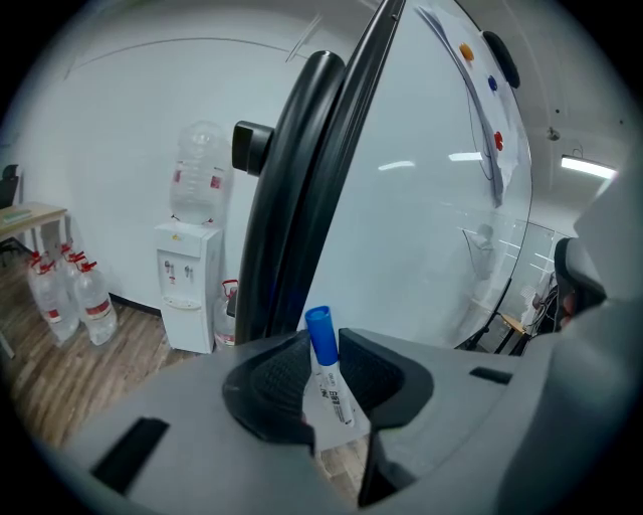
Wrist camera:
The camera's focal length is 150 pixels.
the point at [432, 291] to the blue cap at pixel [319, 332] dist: 13.7 cm
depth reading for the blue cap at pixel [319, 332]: 9.7 cm
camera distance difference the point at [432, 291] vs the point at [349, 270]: 5.0 cm
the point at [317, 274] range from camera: 9.2 cm
